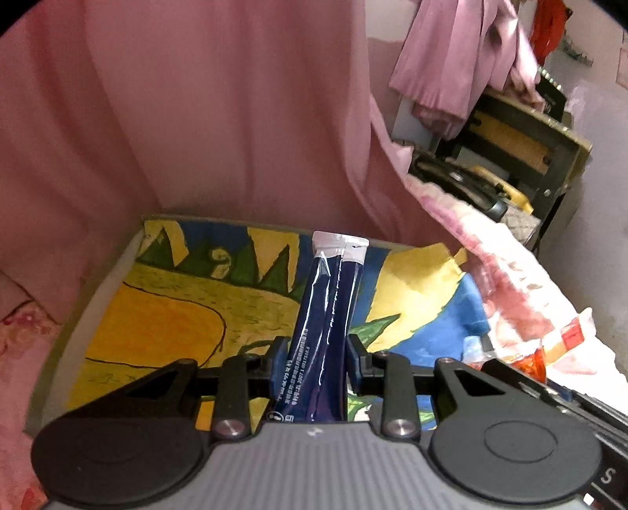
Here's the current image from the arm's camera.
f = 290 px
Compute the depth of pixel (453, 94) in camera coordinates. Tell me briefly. The photo places pixel (453, 94) at a depth of 18.1 in.
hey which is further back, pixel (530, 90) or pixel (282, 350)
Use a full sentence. Depth comparison of pixel (530, 90) and pixel (282, 350): the farther is pixel (530, 90).
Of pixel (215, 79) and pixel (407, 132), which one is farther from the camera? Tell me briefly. For pixel (407, 132) versus pixel (215, 79), the deeper object is pixel (407, 132).
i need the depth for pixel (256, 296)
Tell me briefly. In camera coordinates, pixel (256, 296) has a depth of 10.5 in.
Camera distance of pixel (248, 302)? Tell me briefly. By my estimate, pixel (248, 302) is 10.2 in from the camera.
